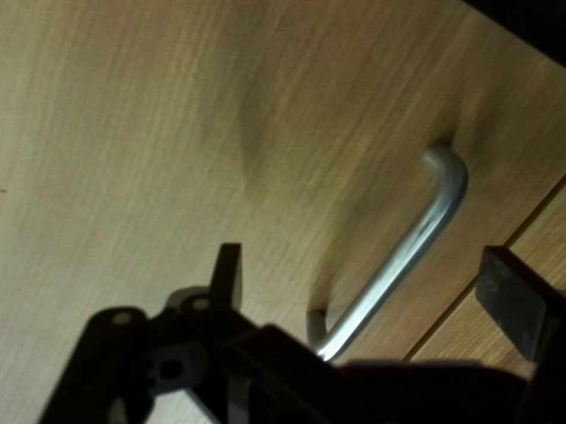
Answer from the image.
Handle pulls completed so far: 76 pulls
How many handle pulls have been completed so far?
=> So far, 76 pulls have been completed.
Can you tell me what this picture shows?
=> A black gripper is close to a silver metal handle fixed to a light brown wooden panel.
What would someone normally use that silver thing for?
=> Pulling open a drawer or door
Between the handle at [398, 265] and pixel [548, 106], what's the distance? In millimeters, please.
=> 83 mm
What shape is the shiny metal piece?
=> It is a long, straight round bar with bent ends.
